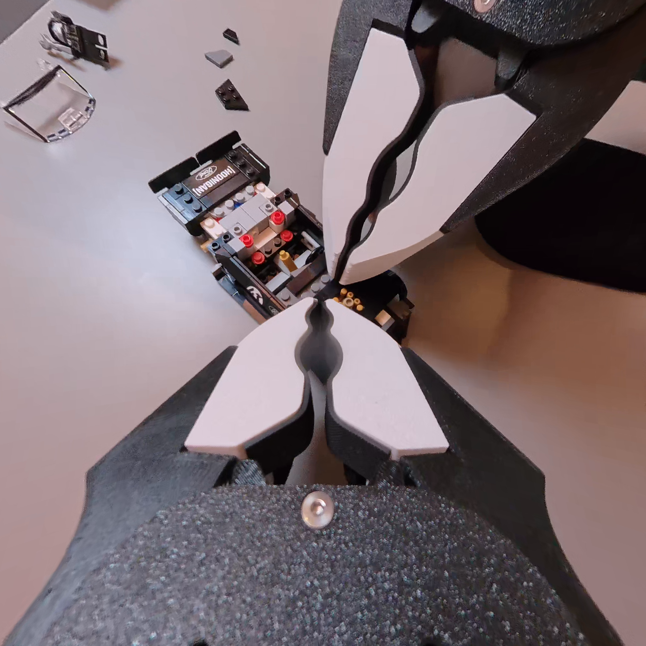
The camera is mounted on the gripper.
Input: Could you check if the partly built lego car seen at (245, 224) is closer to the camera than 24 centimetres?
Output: Yes.
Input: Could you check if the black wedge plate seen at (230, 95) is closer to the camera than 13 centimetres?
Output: No.
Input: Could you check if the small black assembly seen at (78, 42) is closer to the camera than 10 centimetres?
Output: No.
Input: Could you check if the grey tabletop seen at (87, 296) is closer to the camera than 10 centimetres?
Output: No.
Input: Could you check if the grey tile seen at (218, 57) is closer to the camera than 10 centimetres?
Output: No.
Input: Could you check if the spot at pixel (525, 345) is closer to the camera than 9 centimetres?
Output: No.
